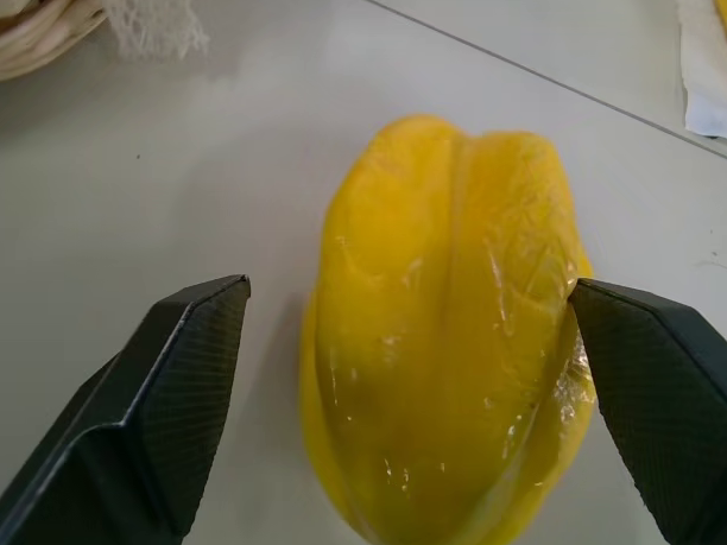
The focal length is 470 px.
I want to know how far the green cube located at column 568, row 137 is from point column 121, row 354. I can't find the green cube in this picture.
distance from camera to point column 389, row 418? 76mm
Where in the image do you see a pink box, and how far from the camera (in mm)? I don't see any pink box in this image.
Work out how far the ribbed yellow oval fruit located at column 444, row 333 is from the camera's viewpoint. 82mm
